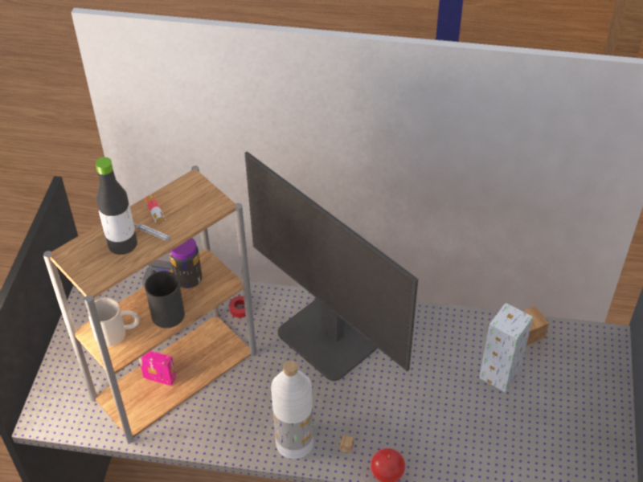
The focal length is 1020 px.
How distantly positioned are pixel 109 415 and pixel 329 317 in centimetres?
57.8

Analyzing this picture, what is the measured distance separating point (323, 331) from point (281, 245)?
0.871 ft

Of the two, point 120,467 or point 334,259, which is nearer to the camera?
point 334,259

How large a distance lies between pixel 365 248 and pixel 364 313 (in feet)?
0.736

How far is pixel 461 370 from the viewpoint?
252.4 cm

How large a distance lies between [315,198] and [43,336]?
0.841 meters

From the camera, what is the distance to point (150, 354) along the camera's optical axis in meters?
2.444

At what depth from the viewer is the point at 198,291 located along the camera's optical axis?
7.703ft

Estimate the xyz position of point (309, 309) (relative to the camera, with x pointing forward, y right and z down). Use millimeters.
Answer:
(2641, -30, 177)

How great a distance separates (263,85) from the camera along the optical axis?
2617mm

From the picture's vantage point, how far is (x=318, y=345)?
256.5cm

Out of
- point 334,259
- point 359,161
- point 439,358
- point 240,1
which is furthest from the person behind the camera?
point 240,1

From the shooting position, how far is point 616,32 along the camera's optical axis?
4.265 m

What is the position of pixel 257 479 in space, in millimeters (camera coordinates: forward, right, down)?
(3178, -198, 739)

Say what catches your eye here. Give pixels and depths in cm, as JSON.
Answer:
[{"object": "jar", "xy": [186, 263], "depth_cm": 228.3}, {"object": "bottle", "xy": [114, 210], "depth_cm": 197.8}]

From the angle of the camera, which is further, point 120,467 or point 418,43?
point 120,467

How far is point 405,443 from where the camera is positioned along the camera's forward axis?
239.1 centimetres

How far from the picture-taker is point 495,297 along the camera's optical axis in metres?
3.101
